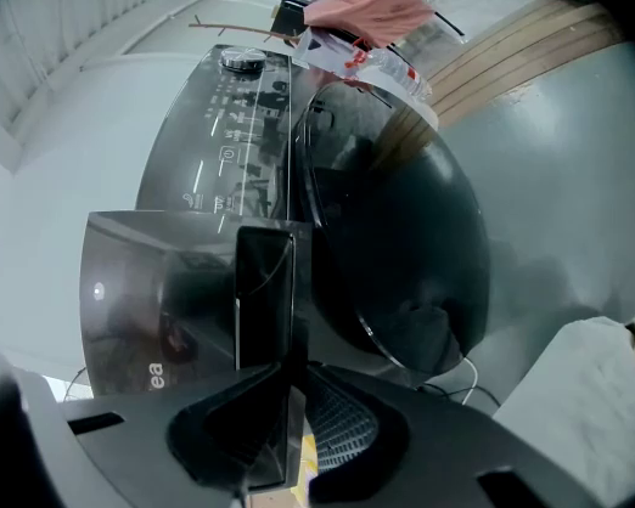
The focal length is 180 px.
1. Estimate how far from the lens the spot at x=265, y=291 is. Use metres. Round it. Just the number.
0.10
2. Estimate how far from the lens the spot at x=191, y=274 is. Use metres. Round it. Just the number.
0.09
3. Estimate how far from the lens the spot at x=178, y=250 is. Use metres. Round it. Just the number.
0.09
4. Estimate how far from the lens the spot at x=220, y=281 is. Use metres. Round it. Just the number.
0.10
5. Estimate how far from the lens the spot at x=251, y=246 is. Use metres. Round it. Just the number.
0.10
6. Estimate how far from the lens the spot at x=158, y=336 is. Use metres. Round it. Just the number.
0.08
